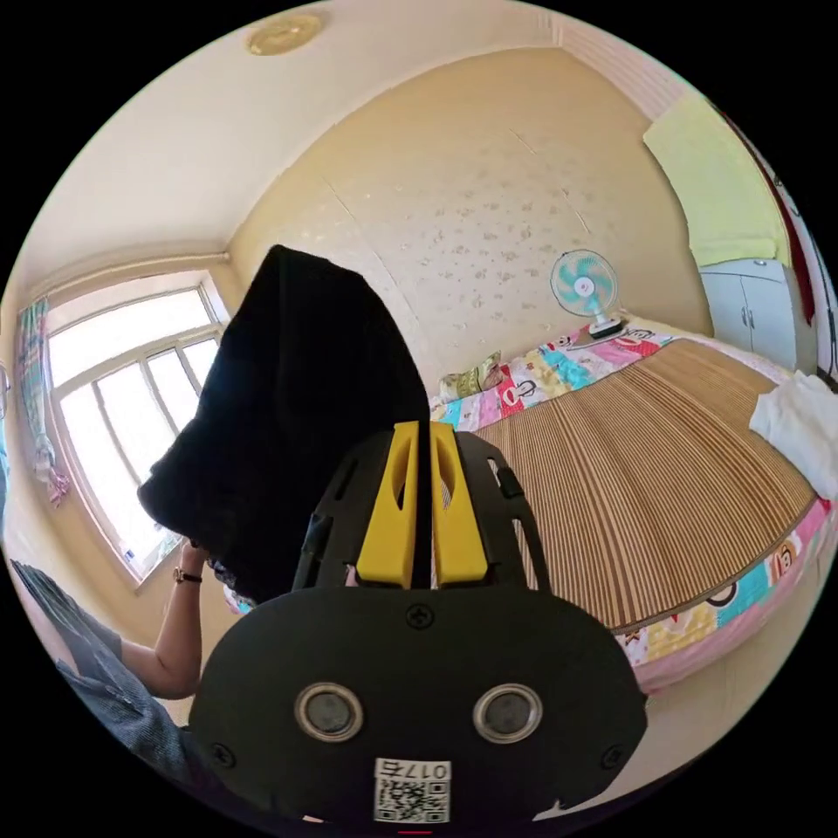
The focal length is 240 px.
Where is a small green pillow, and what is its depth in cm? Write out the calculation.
Location: (484, 376)
Opposite edges: (440, 395), (500, 367)
Size in the image = sqrt((500 - 440)^2 + (395 - 367)^2) = 66 px
Real size: about 38.3 cm
Depth = focal length * real size / size in the image = 240 * 38.3 / 66 = 139.3 cm
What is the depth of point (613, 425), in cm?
52.3
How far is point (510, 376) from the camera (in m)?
1.26
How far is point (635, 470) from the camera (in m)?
0.38
